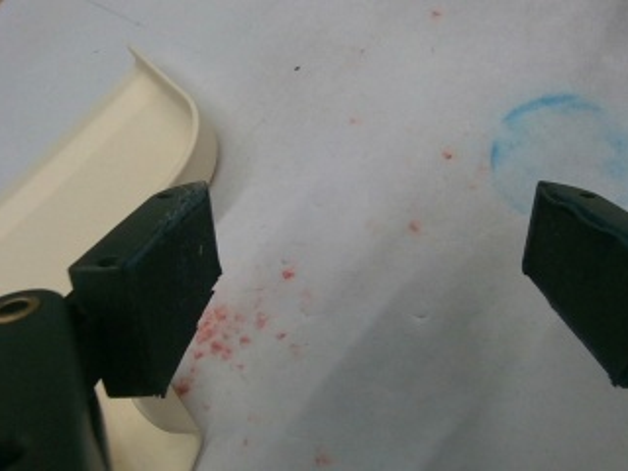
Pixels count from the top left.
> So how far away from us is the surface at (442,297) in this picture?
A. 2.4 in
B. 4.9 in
B
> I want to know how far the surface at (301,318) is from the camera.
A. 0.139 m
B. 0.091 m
A
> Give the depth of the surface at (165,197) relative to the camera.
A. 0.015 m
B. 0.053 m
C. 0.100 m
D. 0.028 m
C
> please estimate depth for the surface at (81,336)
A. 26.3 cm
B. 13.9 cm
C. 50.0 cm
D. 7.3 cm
D
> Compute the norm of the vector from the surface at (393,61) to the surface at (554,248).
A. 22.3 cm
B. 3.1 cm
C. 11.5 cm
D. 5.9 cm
C
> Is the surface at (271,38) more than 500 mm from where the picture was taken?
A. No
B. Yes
A
